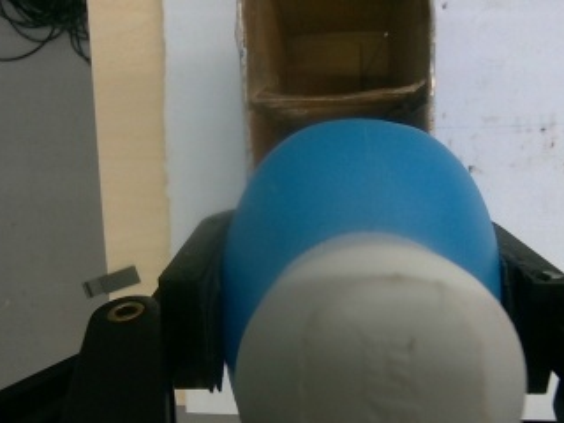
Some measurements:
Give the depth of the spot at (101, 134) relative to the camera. 42.6 cm or so.
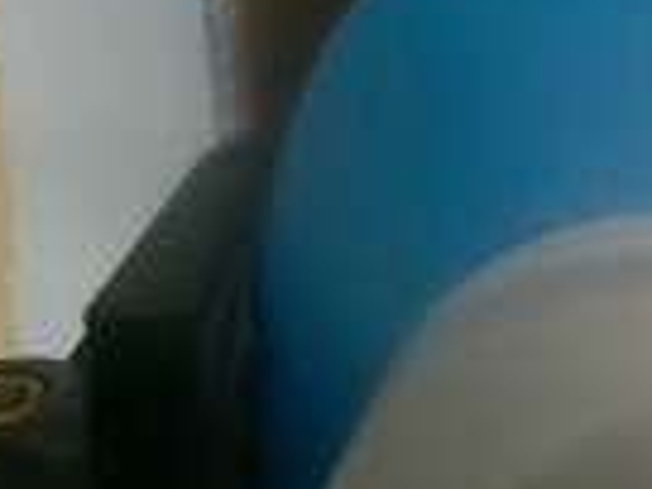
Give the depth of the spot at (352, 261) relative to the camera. 8.2 cm or so.
